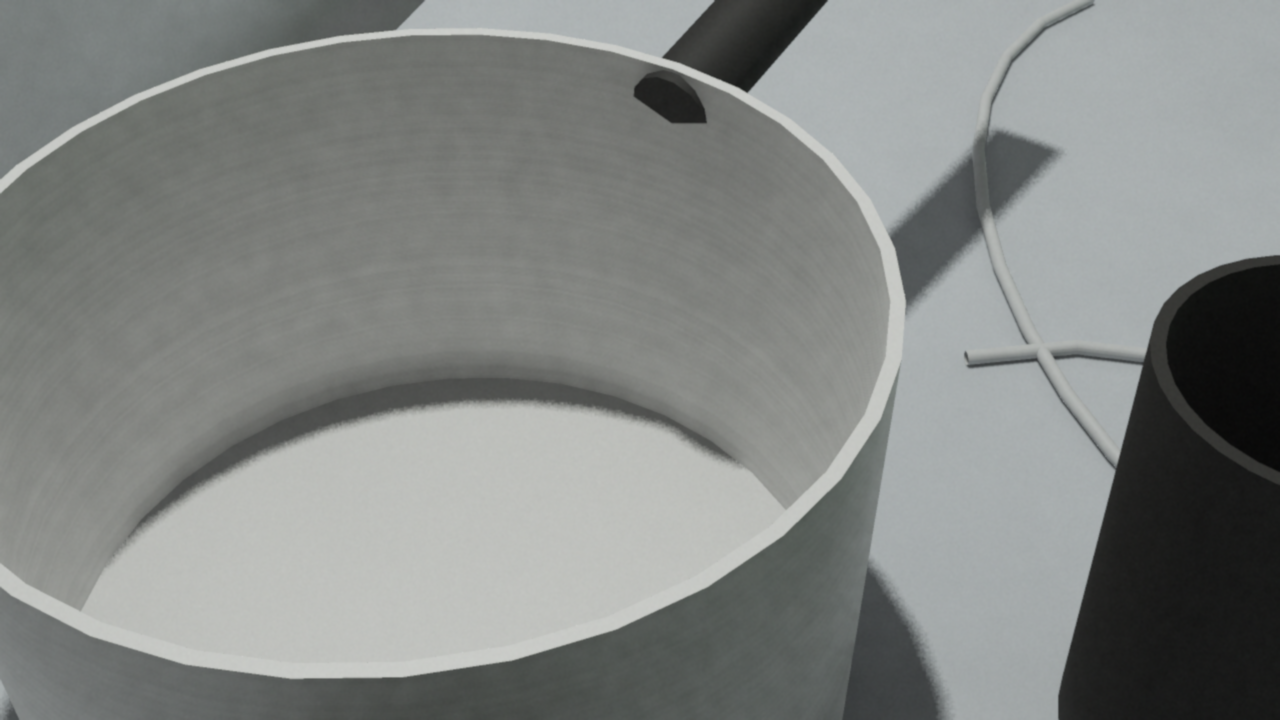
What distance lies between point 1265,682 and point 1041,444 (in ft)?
0.47

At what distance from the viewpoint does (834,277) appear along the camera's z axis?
1.225 ft

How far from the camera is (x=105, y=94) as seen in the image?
53.2 centimetres

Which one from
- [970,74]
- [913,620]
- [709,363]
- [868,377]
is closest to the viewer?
[868,377]

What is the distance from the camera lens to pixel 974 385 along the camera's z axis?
479mm

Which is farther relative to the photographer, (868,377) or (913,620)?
(913,620)

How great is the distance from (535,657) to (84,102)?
0.33 m

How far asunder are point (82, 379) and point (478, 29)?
0.422 ft

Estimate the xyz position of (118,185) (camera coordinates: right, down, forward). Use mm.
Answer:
(-123, -41, 390)

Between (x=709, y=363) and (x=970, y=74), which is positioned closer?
(x=709, y=363)

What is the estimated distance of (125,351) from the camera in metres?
0.41

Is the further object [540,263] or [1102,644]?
[540,263]

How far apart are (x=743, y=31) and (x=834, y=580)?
0.15 meters

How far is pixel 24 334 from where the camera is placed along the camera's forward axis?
14.77 inches

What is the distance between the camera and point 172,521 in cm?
43.6

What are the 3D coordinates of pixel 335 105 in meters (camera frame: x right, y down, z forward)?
(-0.076, -0.064, 0.414)

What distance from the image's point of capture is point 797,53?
0.62 m

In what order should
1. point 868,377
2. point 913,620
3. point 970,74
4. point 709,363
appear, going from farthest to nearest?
point 970,74, point 709,363, point 913,620, point 868,377

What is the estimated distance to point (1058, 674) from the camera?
1.316 feet

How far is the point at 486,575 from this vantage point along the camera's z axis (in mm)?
421

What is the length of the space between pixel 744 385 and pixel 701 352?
0.02 metres

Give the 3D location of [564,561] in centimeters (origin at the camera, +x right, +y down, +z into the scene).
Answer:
(-1.9, 5.2, 42.4)
